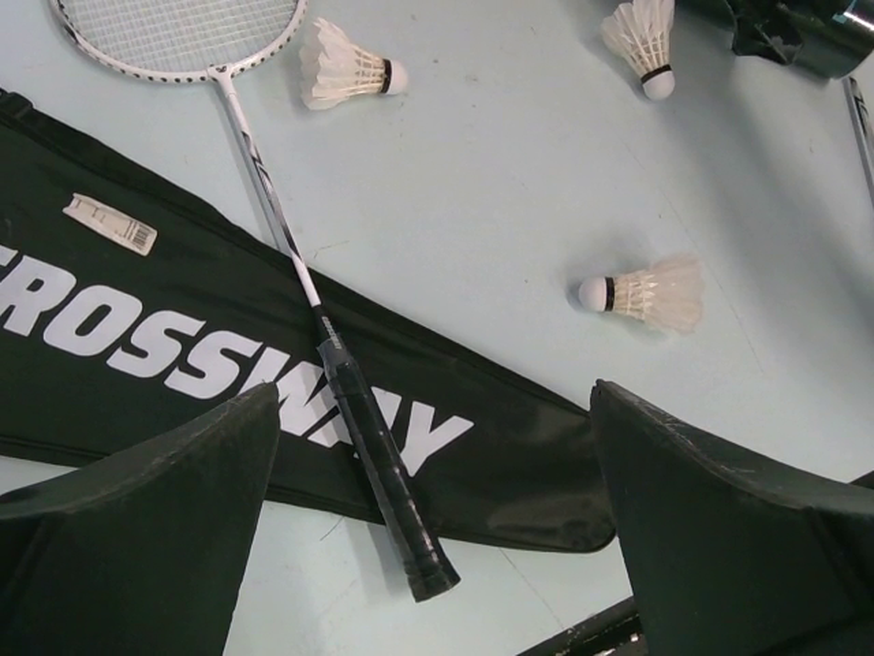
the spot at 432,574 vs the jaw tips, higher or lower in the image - lower
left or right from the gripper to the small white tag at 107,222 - left
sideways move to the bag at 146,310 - 20 cm left
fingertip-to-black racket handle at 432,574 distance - 21 cm
